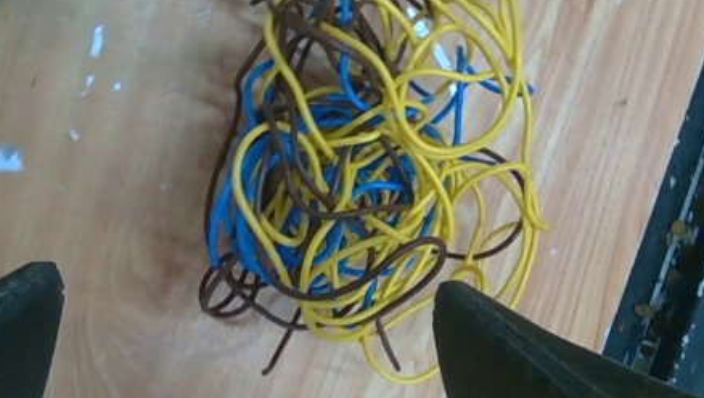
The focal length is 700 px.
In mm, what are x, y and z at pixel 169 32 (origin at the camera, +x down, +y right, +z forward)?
(-47, -52, 192)

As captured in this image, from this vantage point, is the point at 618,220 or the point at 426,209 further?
the point at 618,220

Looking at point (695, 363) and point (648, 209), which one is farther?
point (695, 363)

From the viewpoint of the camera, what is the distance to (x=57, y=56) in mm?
179

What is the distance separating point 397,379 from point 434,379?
0.057ft

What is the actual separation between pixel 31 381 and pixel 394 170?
109mm

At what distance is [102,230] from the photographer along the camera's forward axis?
190 mm

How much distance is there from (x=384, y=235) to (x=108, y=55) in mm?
91

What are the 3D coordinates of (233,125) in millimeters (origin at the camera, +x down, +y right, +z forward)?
(-22, -35, 202)

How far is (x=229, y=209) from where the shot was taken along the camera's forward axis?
0.185 m

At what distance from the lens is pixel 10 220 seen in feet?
0.585

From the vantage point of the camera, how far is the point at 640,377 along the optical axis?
0.325 ft

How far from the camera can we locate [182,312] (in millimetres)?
204

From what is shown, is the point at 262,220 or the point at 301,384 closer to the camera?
the point at 262,220

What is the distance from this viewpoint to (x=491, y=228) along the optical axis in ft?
0.819

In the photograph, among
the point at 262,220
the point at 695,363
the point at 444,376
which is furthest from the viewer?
the point at 695,363

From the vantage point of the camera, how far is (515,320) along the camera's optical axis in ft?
0.400

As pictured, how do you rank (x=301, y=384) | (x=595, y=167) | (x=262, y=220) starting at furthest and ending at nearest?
(x=595, y=167) → (x=301, y=384) → (x=262, y=220)

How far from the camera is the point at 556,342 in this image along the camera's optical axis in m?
0.113

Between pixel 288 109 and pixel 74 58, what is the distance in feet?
0.199

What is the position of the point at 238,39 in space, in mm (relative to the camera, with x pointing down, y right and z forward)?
(-47, -34, 201)

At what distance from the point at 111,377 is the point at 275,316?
52 millimetres

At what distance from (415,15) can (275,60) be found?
6.3 centimetres
